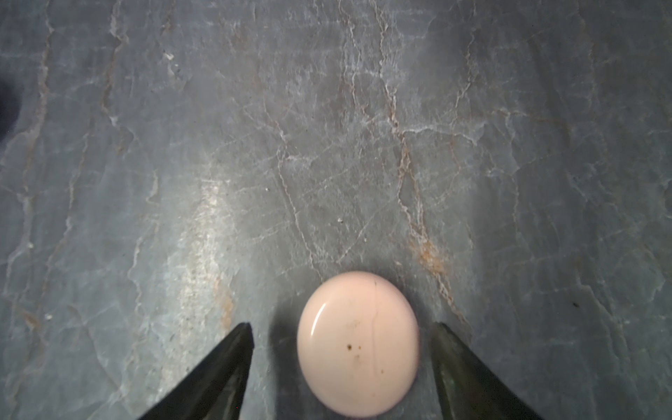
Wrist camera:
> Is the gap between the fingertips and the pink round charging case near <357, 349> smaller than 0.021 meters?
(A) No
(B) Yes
(B)
